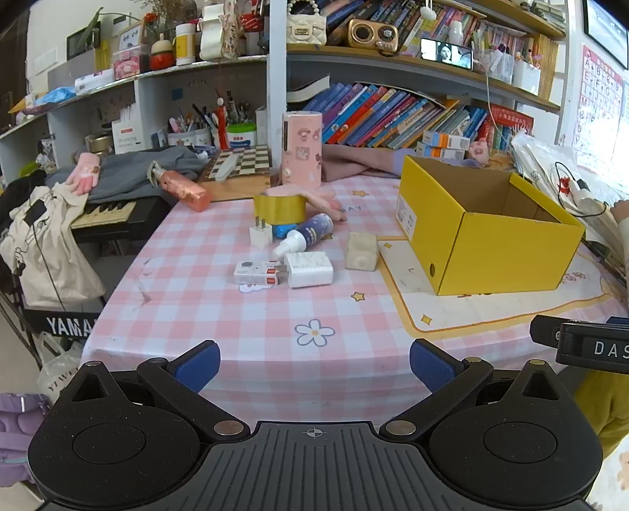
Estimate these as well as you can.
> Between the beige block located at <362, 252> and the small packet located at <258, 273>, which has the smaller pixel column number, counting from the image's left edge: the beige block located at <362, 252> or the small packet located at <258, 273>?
the small packet
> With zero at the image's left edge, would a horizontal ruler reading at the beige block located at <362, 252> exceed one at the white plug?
yes
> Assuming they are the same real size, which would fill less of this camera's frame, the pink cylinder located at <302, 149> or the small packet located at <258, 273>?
the pink cylinder
